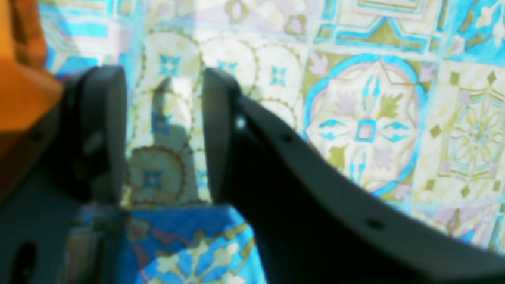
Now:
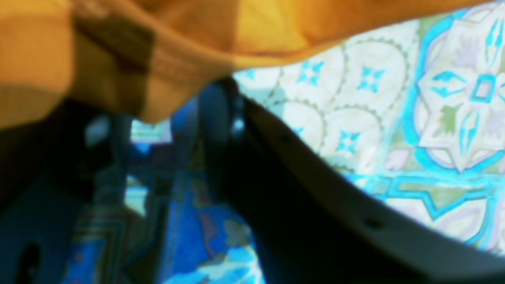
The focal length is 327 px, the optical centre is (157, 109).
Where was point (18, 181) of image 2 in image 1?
on the gripper
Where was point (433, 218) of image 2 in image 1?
hidden
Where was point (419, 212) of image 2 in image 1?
hidden
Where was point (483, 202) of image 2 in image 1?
hidden
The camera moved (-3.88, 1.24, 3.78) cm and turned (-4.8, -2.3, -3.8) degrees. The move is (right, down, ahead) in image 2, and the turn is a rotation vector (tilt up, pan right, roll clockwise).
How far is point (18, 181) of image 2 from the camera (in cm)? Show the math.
Match in image 1: it moves with the camera, so can't triangulate
Estimated depth ≈ 6.7 cm
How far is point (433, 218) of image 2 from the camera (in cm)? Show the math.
Match in image 1: hidden, so can't triangulate
Estimated depth ≈ 14.3 cm
